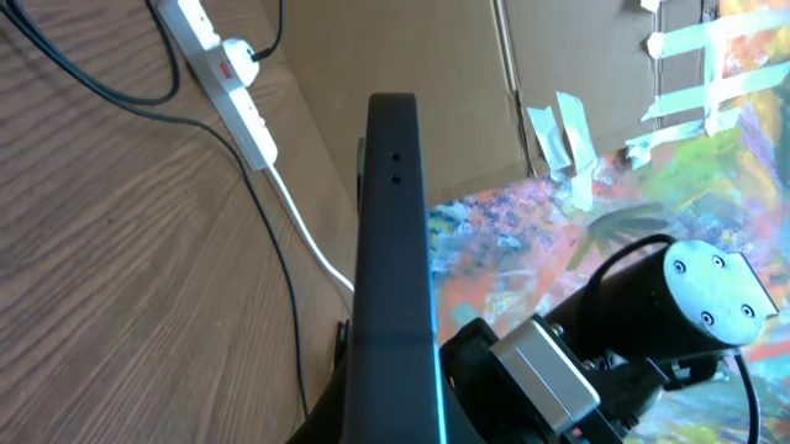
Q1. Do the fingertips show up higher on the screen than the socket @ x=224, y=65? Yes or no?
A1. no

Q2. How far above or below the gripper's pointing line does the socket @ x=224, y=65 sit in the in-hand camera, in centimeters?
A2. up 3.4 centimeters

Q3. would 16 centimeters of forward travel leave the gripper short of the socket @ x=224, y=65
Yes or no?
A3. yes

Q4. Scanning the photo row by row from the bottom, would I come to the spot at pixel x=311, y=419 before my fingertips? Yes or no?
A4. yes

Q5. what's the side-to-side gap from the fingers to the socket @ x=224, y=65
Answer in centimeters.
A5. left 18.9 centimeters

